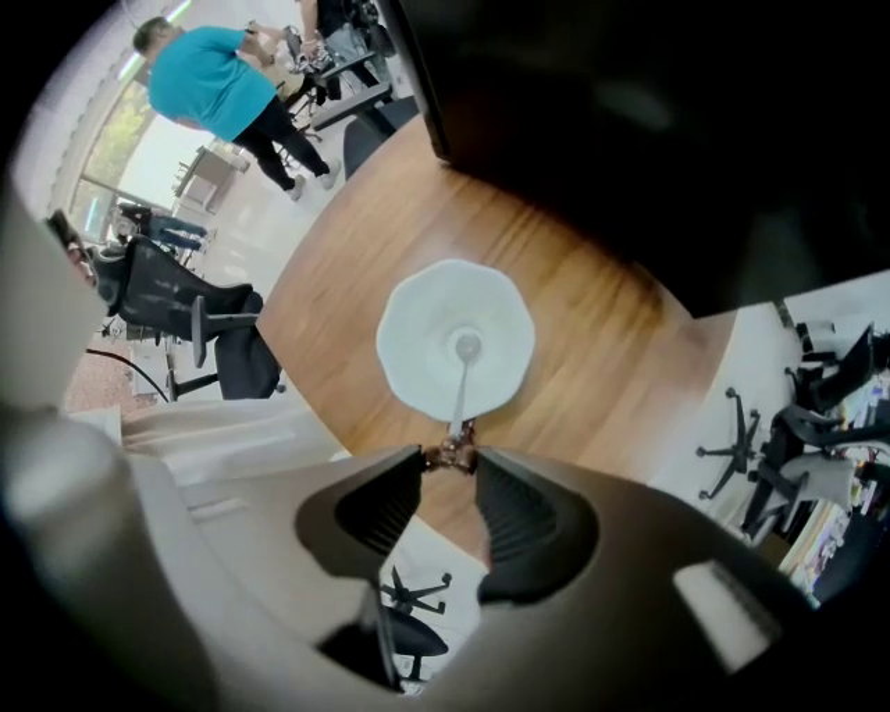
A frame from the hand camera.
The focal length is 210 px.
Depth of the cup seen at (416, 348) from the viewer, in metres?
approx. 0.145 metres
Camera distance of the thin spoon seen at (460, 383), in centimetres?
approx. 13.9 centimetres
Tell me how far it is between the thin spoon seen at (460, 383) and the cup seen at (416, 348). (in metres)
approx. 0.039 metres
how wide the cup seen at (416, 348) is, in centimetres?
approx. 10.3 centimetres
